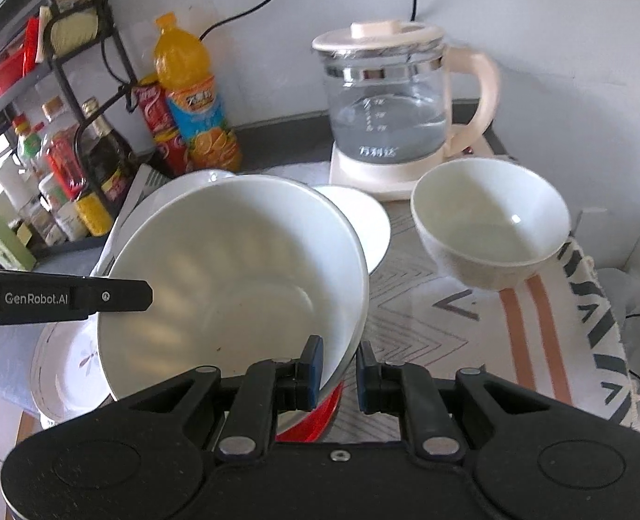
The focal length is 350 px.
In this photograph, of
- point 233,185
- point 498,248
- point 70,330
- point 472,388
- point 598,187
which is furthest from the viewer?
point 598,187

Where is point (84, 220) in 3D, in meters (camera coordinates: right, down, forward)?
(-0.388, -0.064, 0.470)

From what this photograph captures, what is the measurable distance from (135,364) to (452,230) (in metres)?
0.33

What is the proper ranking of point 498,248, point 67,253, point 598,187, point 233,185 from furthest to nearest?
point 598,187 > point 67,253 > point 498,248 > point 233,185

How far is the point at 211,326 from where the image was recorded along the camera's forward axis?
207 millimetres

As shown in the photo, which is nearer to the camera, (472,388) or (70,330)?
(472,388)

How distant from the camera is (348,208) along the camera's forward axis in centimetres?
40.0

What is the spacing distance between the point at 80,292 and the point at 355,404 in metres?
0.22

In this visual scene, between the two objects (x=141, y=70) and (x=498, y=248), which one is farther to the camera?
(x=141, y=70)

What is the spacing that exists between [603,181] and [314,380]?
2.690 feet

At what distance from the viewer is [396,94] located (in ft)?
1.06

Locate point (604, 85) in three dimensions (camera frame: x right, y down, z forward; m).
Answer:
(0.518, -0.327, 0.413)

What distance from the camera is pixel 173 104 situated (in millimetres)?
449

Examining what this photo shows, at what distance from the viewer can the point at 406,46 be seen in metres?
0.29

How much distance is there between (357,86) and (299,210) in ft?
0.73

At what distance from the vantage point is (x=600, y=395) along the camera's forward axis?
203 millimetres

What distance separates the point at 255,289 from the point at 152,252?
6.8 cm

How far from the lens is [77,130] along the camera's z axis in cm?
37.0

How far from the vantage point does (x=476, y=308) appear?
0.30 meters

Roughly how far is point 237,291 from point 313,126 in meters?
0.41

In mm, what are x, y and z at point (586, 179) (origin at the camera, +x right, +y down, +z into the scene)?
(578, -179, 578)

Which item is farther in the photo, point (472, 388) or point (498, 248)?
point (498, 248)

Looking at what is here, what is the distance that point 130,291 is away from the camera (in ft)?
0.52
